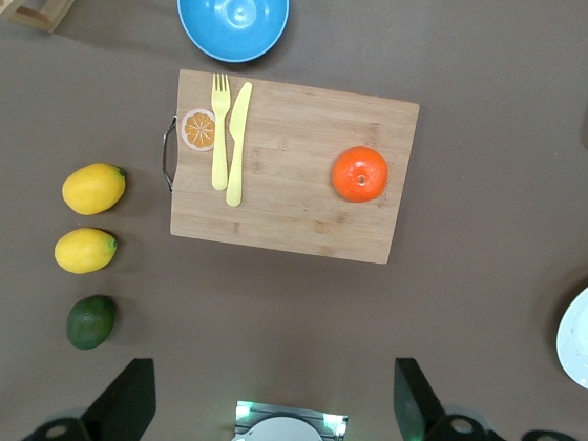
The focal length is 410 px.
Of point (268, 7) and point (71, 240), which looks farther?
point (71, 240)

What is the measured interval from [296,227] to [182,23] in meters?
0.319

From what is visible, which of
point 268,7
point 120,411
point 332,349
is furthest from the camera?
point 332,349

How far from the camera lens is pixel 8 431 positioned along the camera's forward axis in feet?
2.345

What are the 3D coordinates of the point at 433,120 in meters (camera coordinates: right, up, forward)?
(0.196, 0.142, 0.567)

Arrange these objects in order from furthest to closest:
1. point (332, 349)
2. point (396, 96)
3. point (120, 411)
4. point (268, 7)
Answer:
point (332, 349)
point (396, 96)
point (268, 7)
point (120, 411)

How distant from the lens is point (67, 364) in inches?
26.76

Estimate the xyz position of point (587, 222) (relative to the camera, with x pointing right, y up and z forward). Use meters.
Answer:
(0.444, -0.002, 0.601)

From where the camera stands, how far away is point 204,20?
0.512m

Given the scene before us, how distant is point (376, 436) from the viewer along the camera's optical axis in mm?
707

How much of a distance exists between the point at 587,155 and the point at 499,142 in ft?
0.434

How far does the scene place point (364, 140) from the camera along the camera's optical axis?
563 millimetres

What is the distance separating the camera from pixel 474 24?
1.745 ft

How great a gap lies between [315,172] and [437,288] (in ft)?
0.873

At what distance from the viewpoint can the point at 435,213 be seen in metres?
0.603

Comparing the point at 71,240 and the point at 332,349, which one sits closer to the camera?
the point at 71,240

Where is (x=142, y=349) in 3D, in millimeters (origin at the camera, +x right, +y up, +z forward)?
(-247, -209, 668)

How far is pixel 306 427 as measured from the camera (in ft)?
2.280

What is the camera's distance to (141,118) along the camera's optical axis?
1.877 ft

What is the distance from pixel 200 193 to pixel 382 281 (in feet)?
1.008

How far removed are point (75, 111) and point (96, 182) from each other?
11.4 cm

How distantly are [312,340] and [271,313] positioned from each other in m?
0.081

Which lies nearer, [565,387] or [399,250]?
[399,250]
